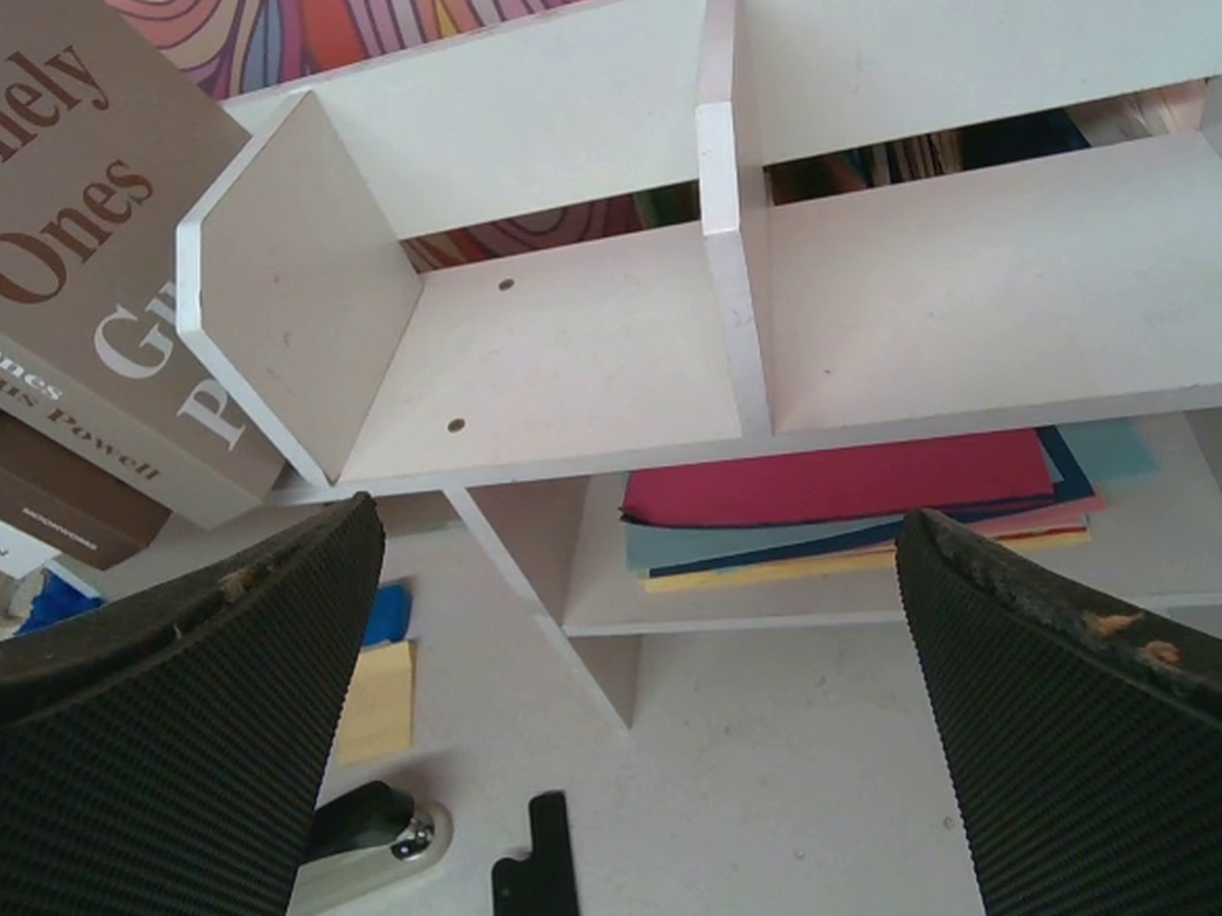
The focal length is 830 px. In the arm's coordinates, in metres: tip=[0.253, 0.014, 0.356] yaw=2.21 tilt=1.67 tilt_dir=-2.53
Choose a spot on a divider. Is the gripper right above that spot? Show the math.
Divider: at (729, 230)
Spot straight below the gripper: (752, 765)
Offset right in the image ~ 0.021 m (measured parallel to the ground, though from here the point appears left of the landing spot)
Offset up in the image ~ 0.112 m
Image right, in the arm's axes = (cos(yaw), sin(yaw)) = (cos(2.21), sin(2.21)) = (-0.597, 0.803)
Image up, in the arm's axes = (-sin(yaw), cos(yaw)) = (-0.803, -0.597)
Move = offset right * image right + offset up * image up = 0.021 * (-0.597, 0.803) + 0.112 * (-0.803, -0.597) = (-0.102, -0.050) m
Goal = tip + move = (0.253, 0.014) + (-0.102, -0.050) = (0.151, -0.036) m
Distance to move = sqrt((-0.102)**2 + (-0.050)**2) = 0.114 m
Lined up (within 0.02 m)? 0.114 >= 0.02, so no
